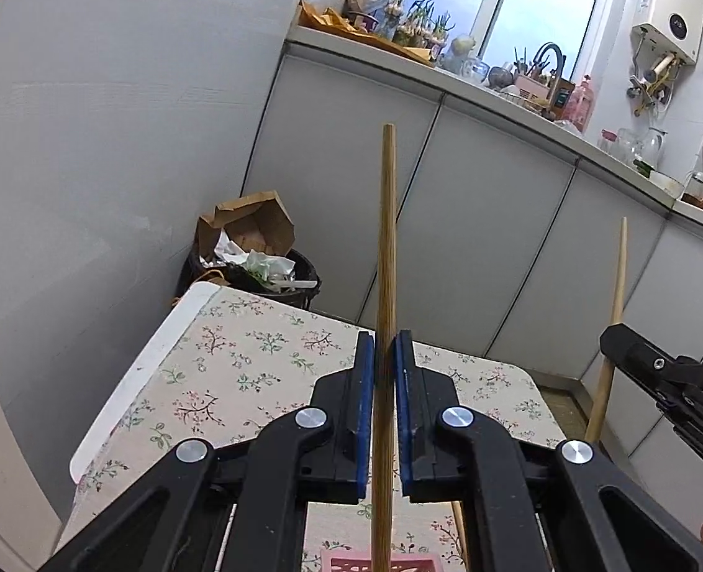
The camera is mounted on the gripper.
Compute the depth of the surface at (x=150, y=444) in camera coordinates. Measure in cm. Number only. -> 29.6
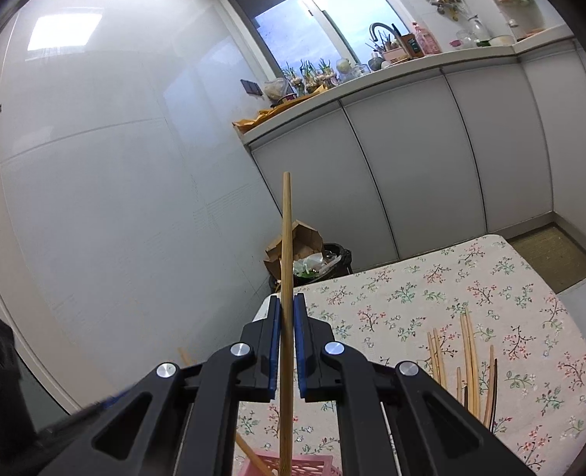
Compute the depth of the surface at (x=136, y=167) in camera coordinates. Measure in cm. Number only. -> 45.4
